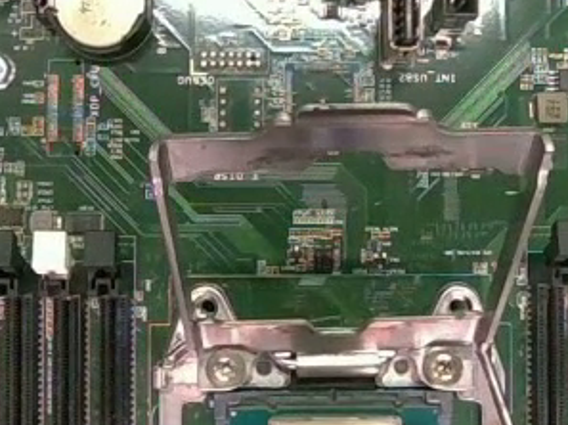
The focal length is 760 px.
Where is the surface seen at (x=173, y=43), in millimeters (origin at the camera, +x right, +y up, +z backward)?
(-25, 38, -172)

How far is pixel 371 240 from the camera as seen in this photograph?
0.17 meters

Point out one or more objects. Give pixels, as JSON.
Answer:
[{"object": "metal hold-down plate", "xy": [345, 144]}]

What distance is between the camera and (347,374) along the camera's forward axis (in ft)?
0.53

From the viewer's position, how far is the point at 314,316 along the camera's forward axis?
0.554 feet

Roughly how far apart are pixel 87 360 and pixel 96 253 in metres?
0.03

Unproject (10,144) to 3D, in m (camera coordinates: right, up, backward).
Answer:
(-0.061, 0.015, -0.171)

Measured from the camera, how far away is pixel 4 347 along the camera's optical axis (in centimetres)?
16.5

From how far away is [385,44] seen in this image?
0.552 ft

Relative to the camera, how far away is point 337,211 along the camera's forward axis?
6.69 inches

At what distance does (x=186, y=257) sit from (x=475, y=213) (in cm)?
6.6

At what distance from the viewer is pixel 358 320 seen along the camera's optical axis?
16.9cm

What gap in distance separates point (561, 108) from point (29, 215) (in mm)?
122

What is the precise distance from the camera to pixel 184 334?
16.6 cm

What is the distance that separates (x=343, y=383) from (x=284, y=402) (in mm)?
13
